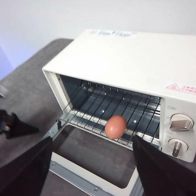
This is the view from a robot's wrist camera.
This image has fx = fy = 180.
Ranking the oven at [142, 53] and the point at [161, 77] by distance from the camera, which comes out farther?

Checking the oven at [142, 53] against the point at [161, 77], the farther from the camera turns out to be the oven at [142, 53].

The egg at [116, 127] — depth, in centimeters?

The distance from the camera to the egg at [116, 127] is 42.2 cm.

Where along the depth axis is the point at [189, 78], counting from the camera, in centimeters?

The camera is separated from the point at [189, 78] by 32.5 cm.

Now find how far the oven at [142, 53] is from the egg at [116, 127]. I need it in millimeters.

The direct distance between the egg at [116, 127] and the oven at [142, 53] works out to 174 mm.

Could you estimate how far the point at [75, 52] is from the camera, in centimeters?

The point at [75, 52] appears at a camera distance of 46.7 cm.

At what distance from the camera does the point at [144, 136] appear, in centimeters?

In this image, the depth of the point at [144, 136] is roughly 43.2 cm.

